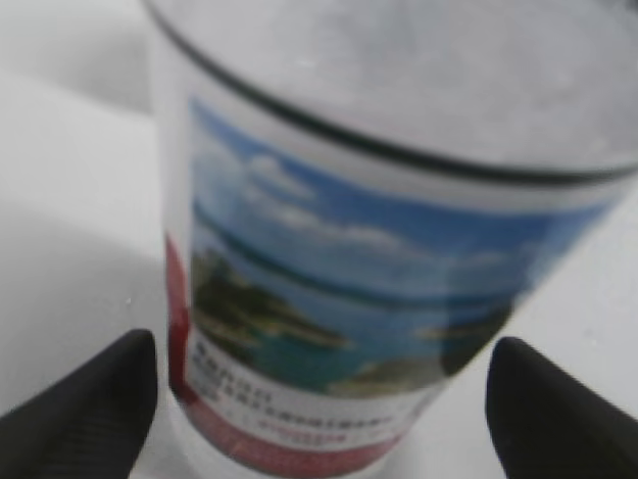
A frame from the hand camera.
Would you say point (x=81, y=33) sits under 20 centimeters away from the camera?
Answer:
no
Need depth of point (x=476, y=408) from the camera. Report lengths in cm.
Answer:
about 15.7 centimeters
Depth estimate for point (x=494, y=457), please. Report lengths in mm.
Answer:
about 149 millimeters
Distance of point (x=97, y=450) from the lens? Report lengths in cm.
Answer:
about 9.2 centimeters
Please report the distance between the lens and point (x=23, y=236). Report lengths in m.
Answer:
about 0.172 meters
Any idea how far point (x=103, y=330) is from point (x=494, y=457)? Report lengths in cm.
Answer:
about 12.2 centimeters
